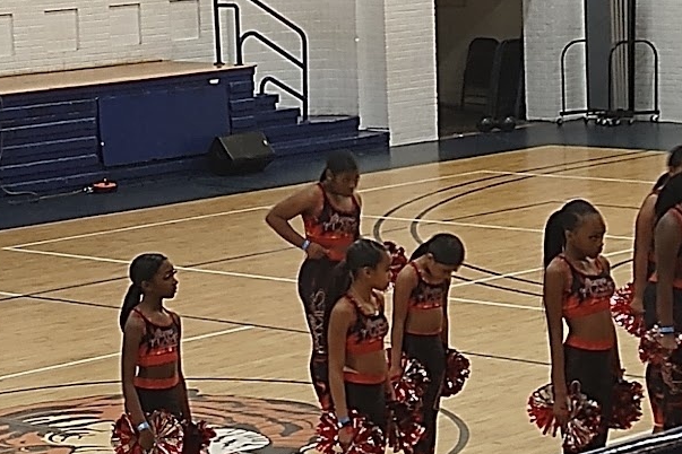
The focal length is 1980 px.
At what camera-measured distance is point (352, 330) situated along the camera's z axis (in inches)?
299

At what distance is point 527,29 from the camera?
25.7 metres

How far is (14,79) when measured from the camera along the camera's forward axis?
69.8ft

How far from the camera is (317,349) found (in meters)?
9.19

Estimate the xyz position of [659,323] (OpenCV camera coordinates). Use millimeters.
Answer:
(1347, 408, 8397)

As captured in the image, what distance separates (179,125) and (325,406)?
1256cm

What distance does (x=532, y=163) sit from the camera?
70.1 feet

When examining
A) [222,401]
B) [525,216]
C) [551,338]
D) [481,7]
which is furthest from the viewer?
[481,7]

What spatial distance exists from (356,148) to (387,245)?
14557 mm

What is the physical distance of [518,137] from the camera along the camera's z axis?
24.0 meters

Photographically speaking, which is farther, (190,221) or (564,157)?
(564,157)

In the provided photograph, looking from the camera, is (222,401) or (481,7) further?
(481,7)

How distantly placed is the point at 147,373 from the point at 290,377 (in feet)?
13.0

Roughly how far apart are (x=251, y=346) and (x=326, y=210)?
3145mm

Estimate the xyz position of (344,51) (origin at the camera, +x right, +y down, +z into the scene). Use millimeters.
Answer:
(40, -2085, 23436)

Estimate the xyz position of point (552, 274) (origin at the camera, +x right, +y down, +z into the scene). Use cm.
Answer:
(81, 18, 761)

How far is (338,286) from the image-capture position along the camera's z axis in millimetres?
7801

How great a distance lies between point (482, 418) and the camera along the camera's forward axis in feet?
33.7

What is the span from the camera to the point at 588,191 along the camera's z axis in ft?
62.1

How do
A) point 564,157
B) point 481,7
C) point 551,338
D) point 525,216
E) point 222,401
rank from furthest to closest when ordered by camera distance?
point 481,7, point 564,157, point 525,216, point 222,401, point 551,338

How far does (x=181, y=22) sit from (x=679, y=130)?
621cm

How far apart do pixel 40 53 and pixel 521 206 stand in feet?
21.0

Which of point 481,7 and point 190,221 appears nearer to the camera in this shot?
point 190,221
